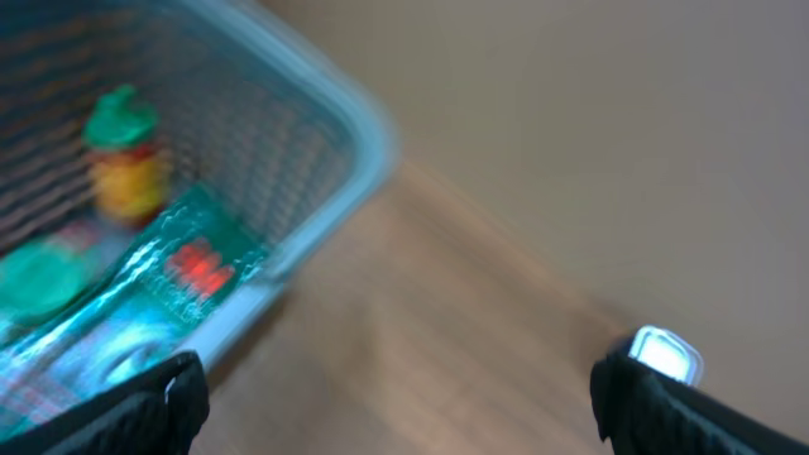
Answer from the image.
What lateral and vertical jog brings the TCP onto the line toward the green cap @ (121, 121)? Reply in plain English. The in-plane displacement between the gripper axis and the green cap @ (121, 121) amounts to 243 mm left and 0 mm up.
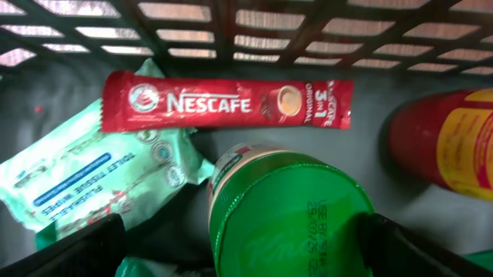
What lateral and vertical jog brings the TCP onto the line toward the red stick-shaped coffee sachet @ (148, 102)? Reply in plain English. The in-plane displacement between the gripper axis and the red stick-shaped coffee sachet amounts to 51 mm left and 31 mm up.
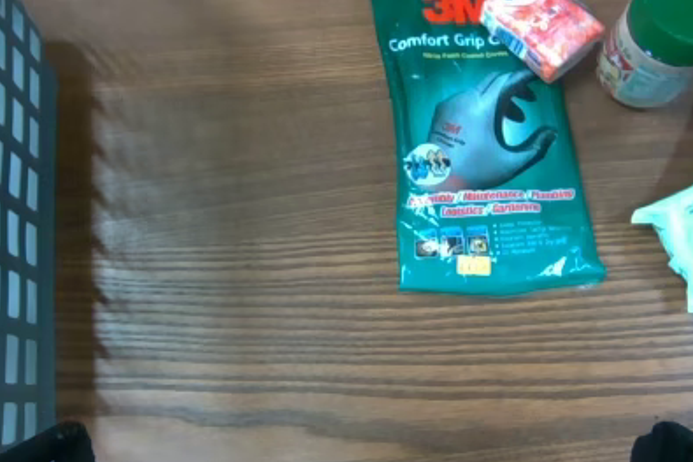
What lateral and vertical jog brings the TCP onto the line toward the jar? Reply in plain English. The in-plane displacement between the gripper axis and the jar amounts to 190 mm right and 50 mm up.
